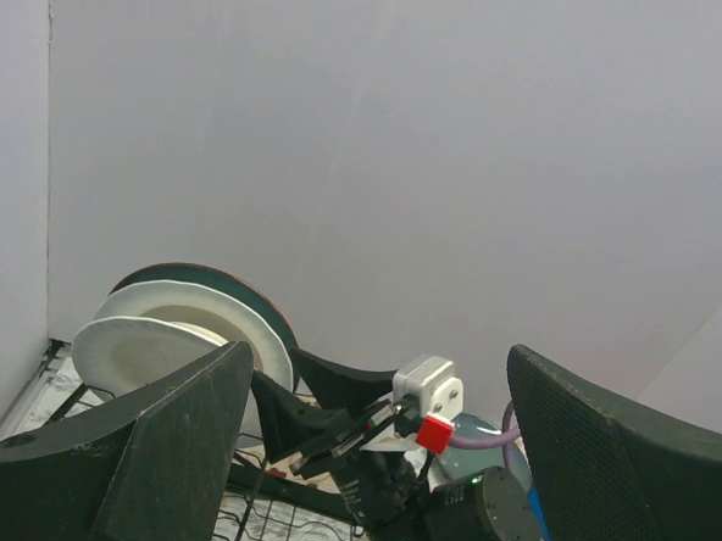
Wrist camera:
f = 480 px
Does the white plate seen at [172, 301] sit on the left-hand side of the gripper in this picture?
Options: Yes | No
Yes
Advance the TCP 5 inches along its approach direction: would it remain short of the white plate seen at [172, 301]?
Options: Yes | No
Yes
